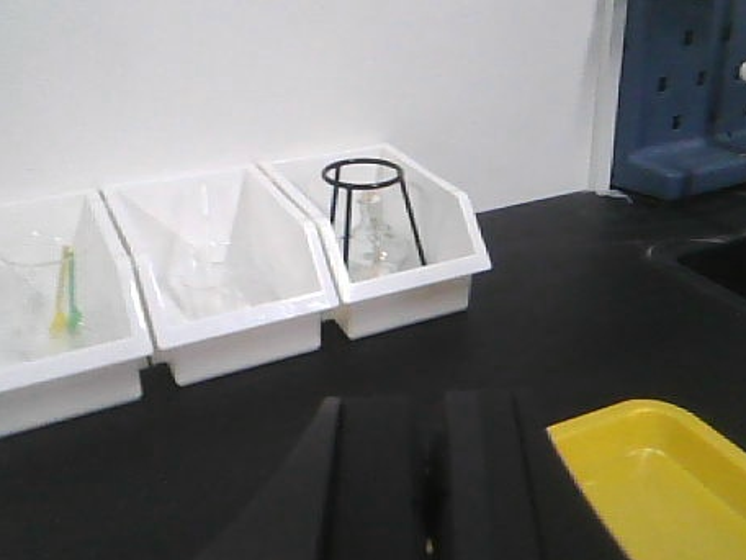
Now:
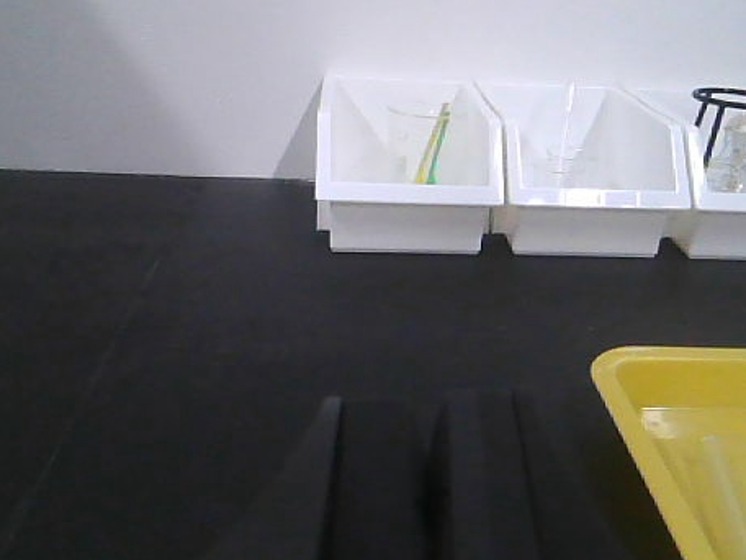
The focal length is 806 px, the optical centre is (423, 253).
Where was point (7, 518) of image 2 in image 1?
out of view
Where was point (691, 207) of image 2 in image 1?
[339, 303]
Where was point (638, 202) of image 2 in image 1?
[289, 311]
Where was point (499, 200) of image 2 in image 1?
[148, 349]
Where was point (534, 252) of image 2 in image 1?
[199, 380]
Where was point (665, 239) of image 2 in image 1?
[325, 324]
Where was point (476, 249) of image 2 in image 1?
[138, 395]
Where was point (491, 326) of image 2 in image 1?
[162, 504]
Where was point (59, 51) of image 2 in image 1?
out of view
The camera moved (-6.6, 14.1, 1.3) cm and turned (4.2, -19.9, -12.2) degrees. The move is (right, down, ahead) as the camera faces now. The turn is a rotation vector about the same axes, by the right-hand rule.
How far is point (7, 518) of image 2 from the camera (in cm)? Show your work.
Same point in image 1: out of view, so can't triangulate
Estimated depth ≈ 36.5 cm
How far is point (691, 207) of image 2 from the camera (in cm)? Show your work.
Same point in image 1: (339, 303)
Lens distortion: small
With the camera's turn undone = (339, 303) rotated by (-4.2, 19.9, 12.2) degrees = (606, 376)
Shift in y = 376 - 207 = 169 px
Pixels from centre = 376 - 253 = 123 px
Depth = (focal length · move down - pixels from centre · move ahead) / shift = (806 · 14.1 - 123 · 1.3) / 169 = (11364.6 - 159.9) / 169 = 11204.7 / 169 = 66.3 cm
